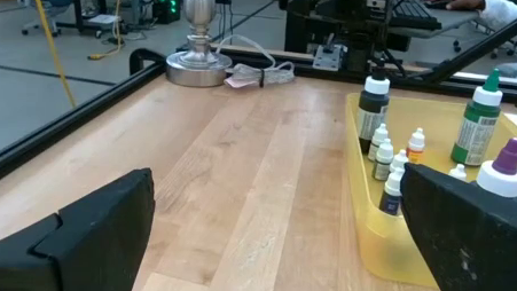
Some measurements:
1. How much should the hand move in the plane at right angles to the fingers to point right at the yellow tray at pixel 393,261? [cm]
Move 10.6 centimeters right and 14.9 centimeters down to align with the yellow tray at pixel 393,261.
2. How much more must the gripper move forward for its fingers to be level with the dark food coloring bottle at pixel 373,96? [cm]
Around 32.5 centimeters to go.
3. What advance is still needed to bring the fingertips level with the yellow tray at pixel 393,261? [cm]
Approx. 12.8 centimeters.
4. Is the dark food coloring bottle at pixel 373,96 to your left, gripper-wise?
No
